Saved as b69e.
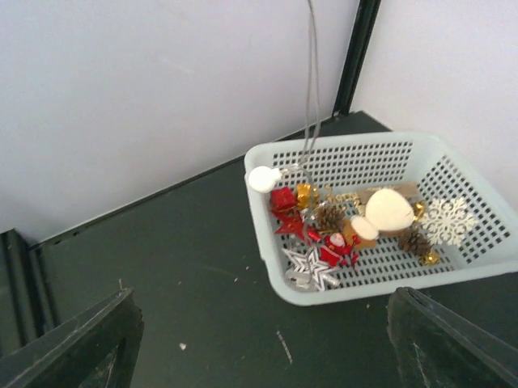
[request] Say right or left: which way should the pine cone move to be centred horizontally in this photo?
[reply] Left.
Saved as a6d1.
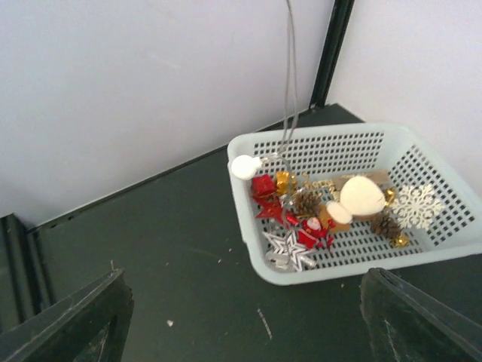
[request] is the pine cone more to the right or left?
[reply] Right.
